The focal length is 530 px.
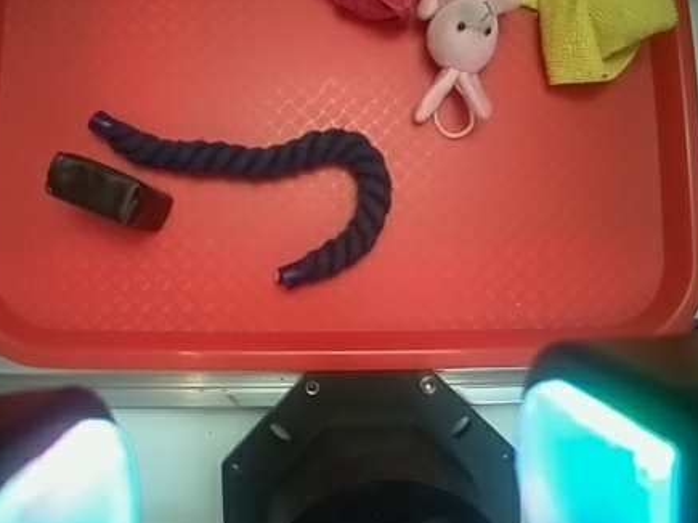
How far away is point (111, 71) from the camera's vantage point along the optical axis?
282mm

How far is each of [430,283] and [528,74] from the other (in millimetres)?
129

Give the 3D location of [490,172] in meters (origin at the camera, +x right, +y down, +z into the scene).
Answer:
(0.078, -0.049, 0.290)

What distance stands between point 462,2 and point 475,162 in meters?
0.083

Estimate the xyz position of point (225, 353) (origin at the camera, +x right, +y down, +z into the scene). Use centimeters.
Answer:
(-6.4, 4.8, 27.5)

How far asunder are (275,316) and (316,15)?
16.8 centimetres

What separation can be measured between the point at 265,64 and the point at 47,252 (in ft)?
0.518

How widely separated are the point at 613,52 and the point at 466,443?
0.218 meters

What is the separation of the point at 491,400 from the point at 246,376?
13.3 centimetres

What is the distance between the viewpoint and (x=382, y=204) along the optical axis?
10.87 inches

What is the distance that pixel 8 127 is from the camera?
27.9 centimetres

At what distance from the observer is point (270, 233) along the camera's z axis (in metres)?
0.285

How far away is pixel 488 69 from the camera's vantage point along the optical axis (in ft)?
0.953

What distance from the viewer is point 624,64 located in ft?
0.914

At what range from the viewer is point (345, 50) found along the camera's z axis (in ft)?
0.942

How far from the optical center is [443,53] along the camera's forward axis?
0.271 meters

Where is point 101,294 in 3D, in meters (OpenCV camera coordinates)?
(-0.133, 0.018, 0.281)

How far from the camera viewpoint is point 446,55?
0.270 m
